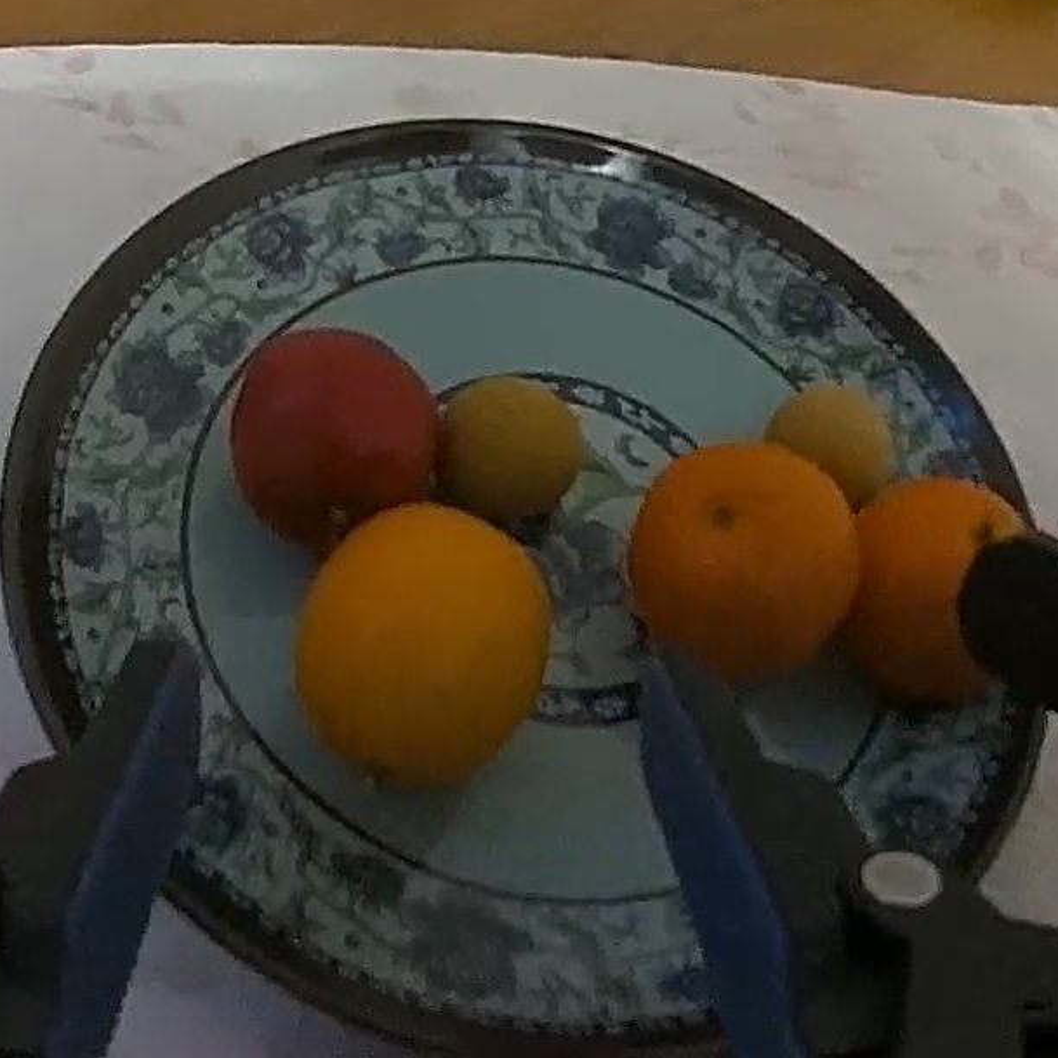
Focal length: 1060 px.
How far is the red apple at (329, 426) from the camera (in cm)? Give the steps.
Physical span ~ 3.1 cm
Edge pixels: (234, 473), (423, 380)
Span in pixels = sqrt((423 - 234)**2 + (473 - 380)**2) = 211 px
Depth = focal length * physical span / span in pixels = 1060 * 3.1 / 211 = 15.6 cm
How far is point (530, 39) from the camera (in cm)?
29.3
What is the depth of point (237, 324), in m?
0.19
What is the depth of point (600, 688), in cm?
15.8
